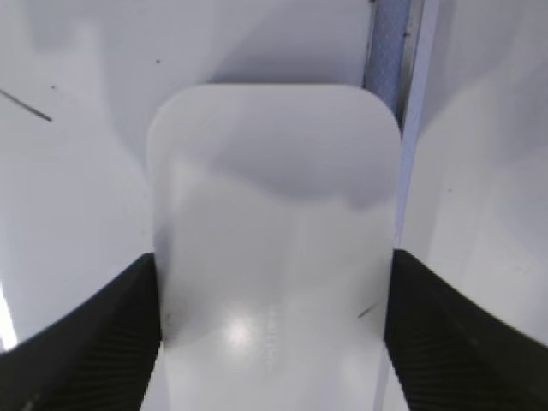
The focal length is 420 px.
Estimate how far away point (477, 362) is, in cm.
7.0
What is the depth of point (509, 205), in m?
0.153
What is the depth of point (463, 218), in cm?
15.4
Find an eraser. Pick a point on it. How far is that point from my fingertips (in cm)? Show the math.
Where the fingertips would meet: at (271, 277), depth ≈ 12.1 cm
Eraser: at (274, 197), depth ≈ 10.1 cm
Forward = object depth − fingertip depth = 10.1 − 12.1 = -2.0 cm
Right of the fingertips ≈ 0.1 cm
Down from the fingertips ≈ -2.4 cm
Distance = √(forward² + right² + down²) = √((-2.0)² + 0.1² + (-2.4)²) = 3.1 cm
